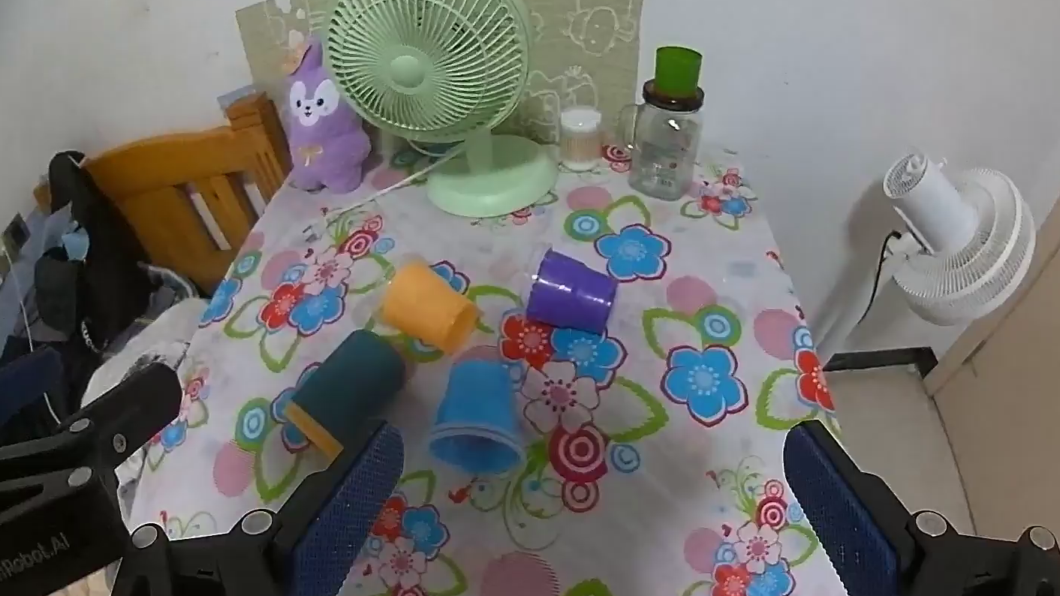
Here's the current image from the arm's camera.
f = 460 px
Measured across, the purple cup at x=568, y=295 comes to 71 millimeters.
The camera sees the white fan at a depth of 539 millimeters.
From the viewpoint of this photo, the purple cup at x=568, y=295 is 394 millimeters away.
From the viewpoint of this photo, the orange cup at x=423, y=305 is 383 millimeters away.
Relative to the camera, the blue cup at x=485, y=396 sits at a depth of 324 millimeters.
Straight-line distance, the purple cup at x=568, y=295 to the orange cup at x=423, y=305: 127 millimeters.
